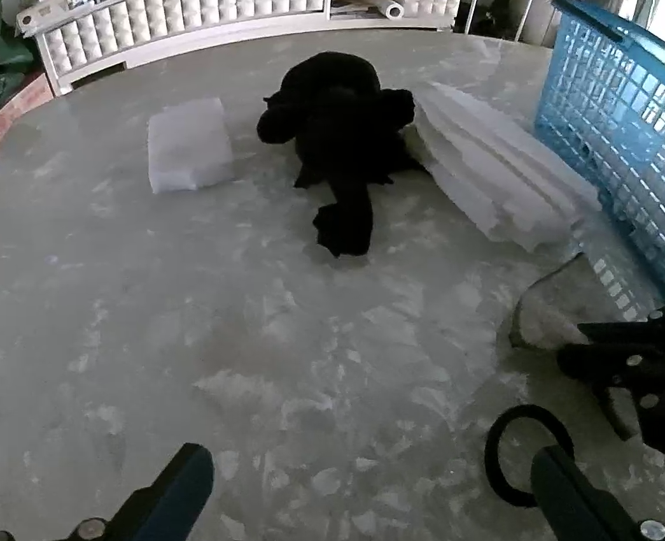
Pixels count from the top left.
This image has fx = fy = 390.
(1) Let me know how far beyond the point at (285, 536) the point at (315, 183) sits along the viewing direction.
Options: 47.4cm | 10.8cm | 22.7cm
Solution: 10.8cm
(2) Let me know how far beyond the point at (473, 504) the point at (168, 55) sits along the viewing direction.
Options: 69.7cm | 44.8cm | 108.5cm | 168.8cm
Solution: 108.5cm
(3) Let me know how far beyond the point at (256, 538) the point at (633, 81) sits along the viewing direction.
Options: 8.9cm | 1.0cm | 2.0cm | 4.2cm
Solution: 4.2cm
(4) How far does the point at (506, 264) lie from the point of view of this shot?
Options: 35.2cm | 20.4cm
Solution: 20.4cm
